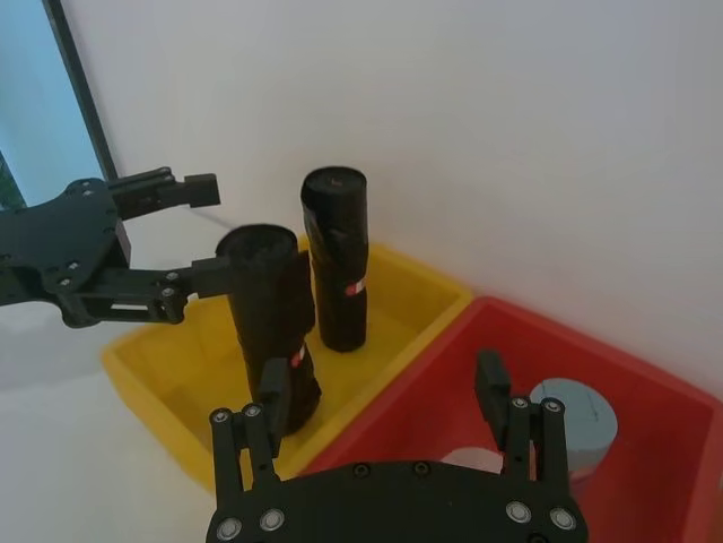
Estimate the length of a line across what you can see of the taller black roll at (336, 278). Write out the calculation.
Actual size ≈ 16.2 cm
Opposite edges: (333, 166), (339, 351)
Size in pixels = √((339 − 333)² + (351 − 166)²) = 185 px
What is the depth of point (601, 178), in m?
0.286
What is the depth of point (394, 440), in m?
0.301
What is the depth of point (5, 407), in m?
0.354
